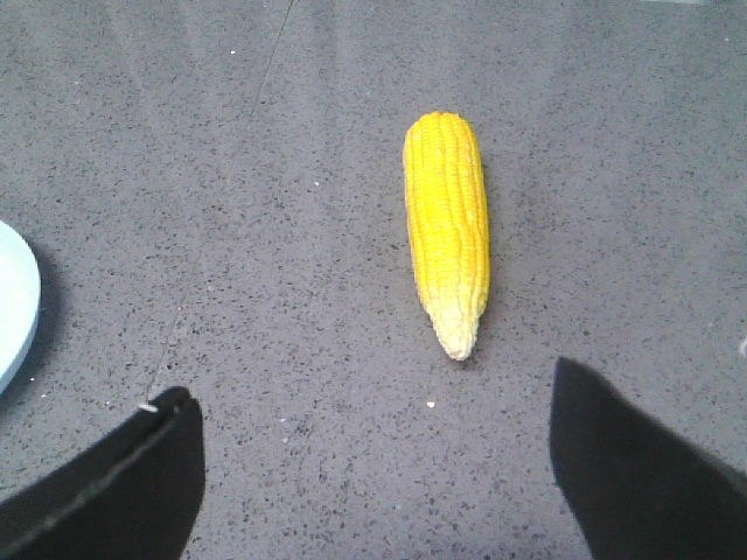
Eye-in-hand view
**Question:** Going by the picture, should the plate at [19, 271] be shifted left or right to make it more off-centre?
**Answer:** left

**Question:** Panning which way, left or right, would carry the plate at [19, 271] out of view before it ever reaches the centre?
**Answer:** right

